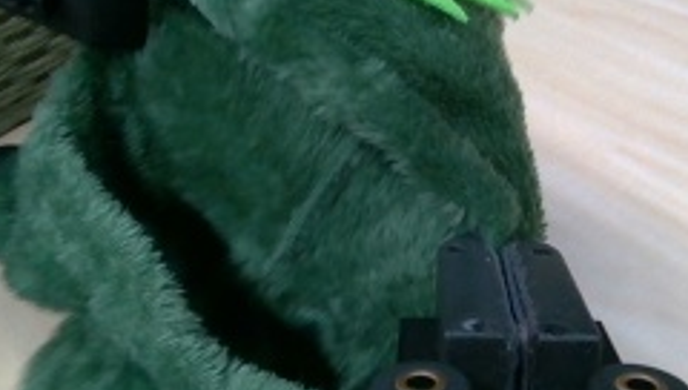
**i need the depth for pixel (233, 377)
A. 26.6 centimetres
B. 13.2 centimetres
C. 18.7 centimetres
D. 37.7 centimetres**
B

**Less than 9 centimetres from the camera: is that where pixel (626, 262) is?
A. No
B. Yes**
A

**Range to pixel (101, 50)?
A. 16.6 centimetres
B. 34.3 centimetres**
A

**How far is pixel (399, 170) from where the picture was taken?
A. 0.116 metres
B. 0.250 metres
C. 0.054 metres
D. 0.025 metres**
A

